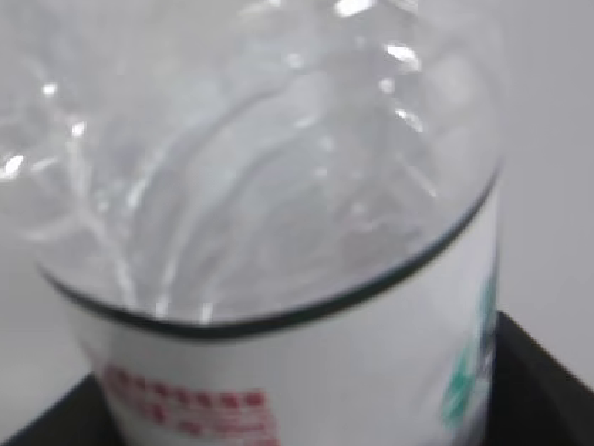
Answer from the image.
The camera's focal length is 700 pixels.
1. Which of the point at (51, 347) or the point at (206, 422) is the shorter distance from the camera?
point at (206, 422)
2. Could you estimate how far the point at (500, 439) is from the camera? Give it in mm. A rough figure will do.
95
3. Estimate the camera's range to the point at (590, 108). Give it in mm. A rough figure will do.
325
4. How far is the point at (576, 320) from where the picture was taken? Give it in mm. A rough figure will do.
316
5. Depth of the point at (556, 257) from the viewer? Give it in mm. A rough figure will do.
324
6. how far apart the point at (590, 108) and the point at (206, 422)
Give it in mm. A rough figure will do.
304
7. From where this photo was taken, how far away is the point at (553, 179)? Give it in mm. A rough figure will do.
329
